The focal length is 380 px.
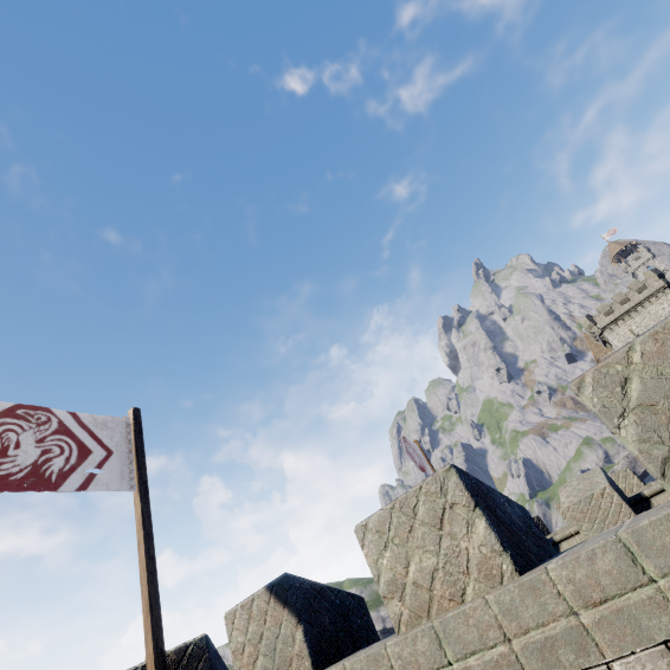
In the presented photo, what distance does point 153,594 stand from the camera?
17.0 feet

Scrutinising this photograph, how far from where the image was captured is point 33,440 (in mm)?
5423

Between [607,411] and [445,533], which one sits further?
[445,533]

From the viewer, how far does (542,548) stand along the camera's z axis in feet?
12.1

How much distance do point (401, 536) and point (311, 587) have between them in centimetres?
170

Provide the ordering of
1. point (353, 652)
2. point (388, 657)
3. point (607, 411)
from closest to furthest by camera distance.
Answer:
1. point (607, 411)
2. point (388, 657)
3. point (353, 652)

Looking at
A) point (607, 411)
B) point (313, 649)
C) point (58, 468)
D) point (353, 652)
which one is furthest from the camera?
point (58, 468)

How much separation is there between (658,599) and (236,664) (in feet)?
15.1

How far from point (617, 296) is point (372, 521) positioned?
69144 mm

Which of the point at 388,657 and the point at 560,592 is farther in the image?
the point at 388,657

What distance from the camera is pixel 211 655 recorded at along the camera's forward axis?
545 centimetres

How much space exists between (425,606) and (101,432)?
5654 mm

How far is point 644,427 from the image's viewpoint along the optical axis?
278cm

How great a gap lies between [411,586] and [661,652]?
179 centimetres

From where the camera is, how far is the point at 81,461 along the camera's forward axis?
5738 millimetres

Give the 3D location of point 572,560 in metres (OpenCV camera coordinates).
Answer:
(1.61, 1.54, 2.62)

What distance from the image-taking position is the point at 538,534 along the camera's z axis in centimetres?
385

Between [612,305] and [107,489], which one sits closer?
[107,489]

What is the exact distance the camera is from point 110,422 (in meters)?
6.55

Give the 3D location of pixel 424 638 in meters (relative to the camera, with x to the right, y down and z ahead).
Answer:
(0.72, 2.46, 3.07)

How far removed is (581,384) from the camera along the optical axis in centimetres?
309

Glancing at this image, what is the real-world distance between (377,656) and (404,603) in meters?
0.47

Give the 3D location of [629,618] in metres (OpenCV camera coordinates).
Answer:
(1.80, 1.75, 2.38)
